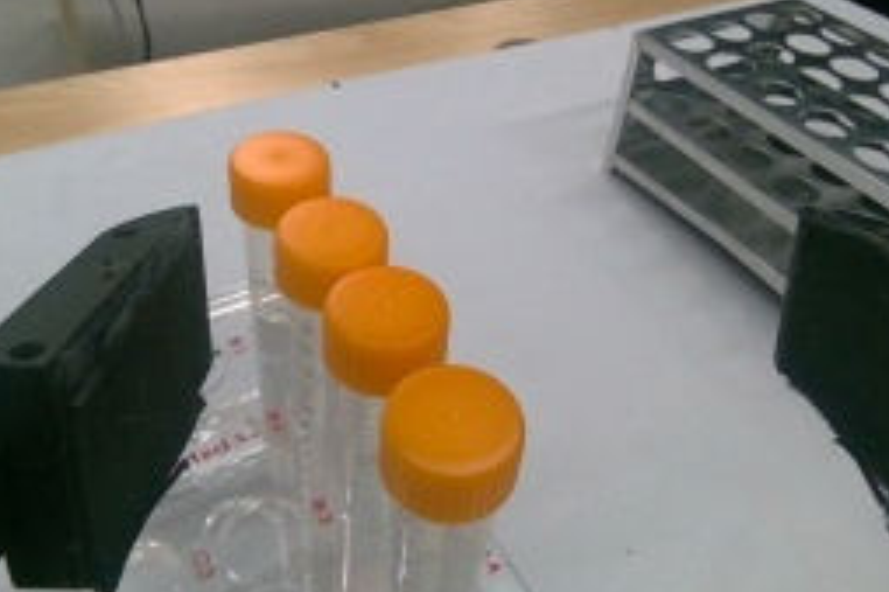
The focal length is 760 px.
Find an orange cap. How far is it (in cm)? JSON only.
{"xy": [456, 422], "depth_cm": 10.7}
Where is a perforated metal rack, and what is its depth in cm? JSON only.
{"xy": [785, 113], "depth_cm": 27.9}
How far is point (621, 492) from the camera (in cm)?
23.7
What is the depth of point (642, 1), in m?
0.574
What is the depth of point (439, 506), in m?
0.104
